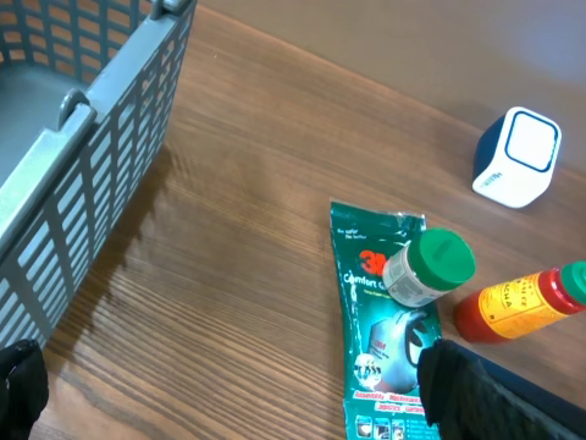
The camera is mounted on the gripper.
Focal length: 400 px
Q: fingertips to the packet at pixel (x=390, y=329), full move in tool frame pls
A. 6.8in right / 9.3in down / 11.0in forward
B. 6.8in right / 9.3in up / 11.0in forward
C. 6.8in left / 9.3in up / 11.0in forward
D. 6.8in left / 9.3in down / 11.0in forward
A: A. 6.8in right / 9.3in down / 11.0in forward
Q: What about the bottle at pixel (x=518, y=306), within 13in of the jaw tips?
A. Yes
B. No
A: B. No
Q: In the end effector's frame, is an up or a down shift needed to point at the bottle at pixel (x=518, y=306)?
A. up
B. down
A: B. down
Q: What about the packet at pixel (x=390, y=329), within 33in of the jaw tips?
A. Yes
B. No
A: A. Yes
